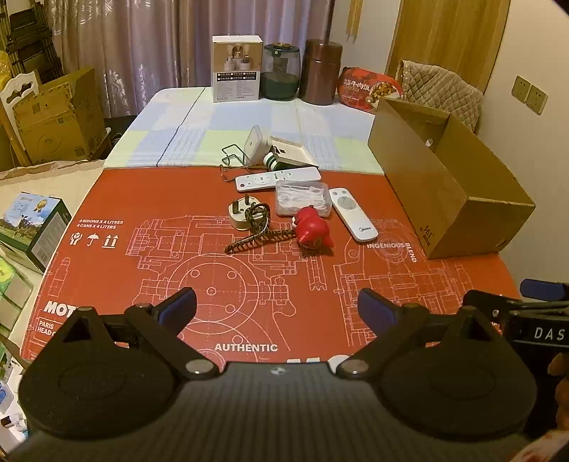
The distance between the lens and the white plug at pixel (241, 213) is 378 mm.
In the real scene, the red mat at pixel (149, 277) and the short white remote at pixel (352, 214) are separated by 307 mm, point to point.
The image puts the long white remote at pixel (277, 178) at a depth of 448 mm.
The red figurine at pixel (311, 230) sits 343 mm from the camera.
The scene depth at the open cardboard box at pixel (445, 184) is 322 mm.
The range from the camera to the surface at (201, 39) is 1208 mm.
The white carton at pixel (236, 69) has a depth from the camera of 618 mm.
